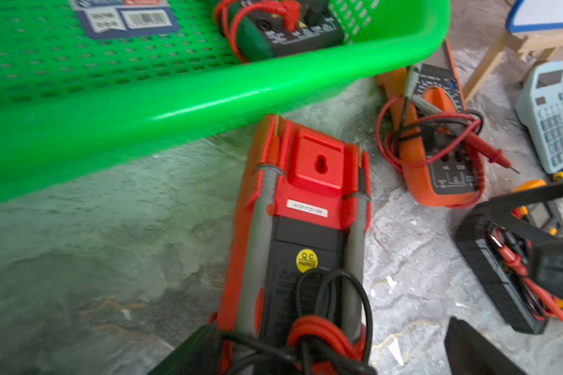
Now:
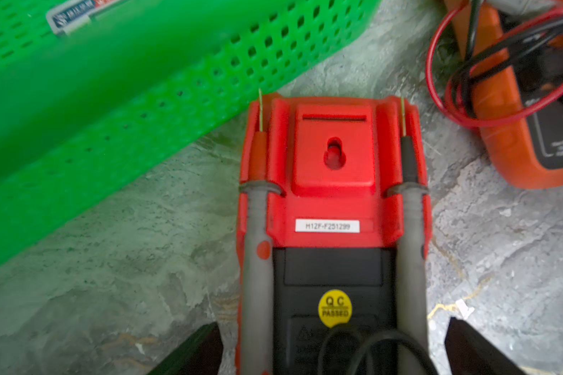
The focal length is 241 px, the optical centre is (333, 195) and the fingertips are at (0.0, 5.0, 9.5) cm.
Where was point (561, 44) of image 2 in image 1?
[441, 131]
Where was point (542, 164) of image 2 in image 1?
[434, 190]
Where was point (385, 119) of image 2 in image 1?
[350, 154]
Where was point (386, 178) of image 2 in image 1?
[346, 188]
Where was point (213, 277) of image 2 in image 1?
[210, 250]
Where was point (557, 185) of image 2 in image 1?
[440, 205]
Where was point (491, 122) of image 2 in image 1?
[410, 163]
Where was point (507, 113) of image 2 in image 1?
[418, 160]
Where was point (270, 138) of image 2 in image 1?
[283, 141]
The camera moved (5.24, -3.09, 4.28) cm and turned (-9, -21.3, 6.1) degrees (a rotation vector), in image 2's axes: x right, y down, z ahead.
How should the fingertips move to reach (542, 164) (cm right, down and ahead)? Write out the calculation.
Same point in image 1: (434, 190)
Lens distortion: small
With the camera's turn undone = (434, 190) rotated by (9, 21.3, -6.1) degrees = (566, 124)
Shift in y = 124 - 164 = -40 px
Pixels from centre = 124 - 195 = -71 px
Depth = (focal length * move down - pixels from centre * move ahead) / shift = (241 * (-3.09) - (-71) * 4.28) / (-40) = (-744.69 - (-303.88)) / (-40) = -440.81 / (-40) = 11.0 cm
Right of the camera = (x - centre x) * depth / focal length = (542 - 333) * 11.0 / 241 = 9.5 cm
Down from the camera = (y - centre y) * depth / focal length = (164 - 195) * 11.0 / 241 = -1.4 cm
From the fingertips = (right, down, depth) - fingertips = (9.5, -1.4, 11.0) - (0.0, 5.0, 9.5) = (9.5, -6.4, 1.5) cm
Is that point where the fingertips would close? no
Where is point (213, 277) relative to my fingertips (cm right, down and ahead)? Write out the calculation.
Same point in image 1: (210, 250)
Lens distortion: small
With the camera's turn undone = (210, 250) rotated by (9, 21.3, -6.1) degrees = (314, 214)
Shift in x = 314 - 213 = 101 px
Pixels from centre = 314 - 333 = -19 px
Depth = (focal length * move right - pixels from centre * move ahead) / shift = (241 * 5.24 - (-19) * 4.28) / 101 = (1262.84 - (-81.32)) / 101 = 1344.16 / 101 = 13.3 cm
Right of the camera ≈ -6.6 cm
Down from the camera ≈ 4.3 cm
From the fingertips = (right, down, depth) - fingertips = (-6.6, 4.3, 13.3) - (0.0, 5.0, 9.5) = (-6.6, -0.7, 3.8) cm
Is that point where the fingertips would close? no
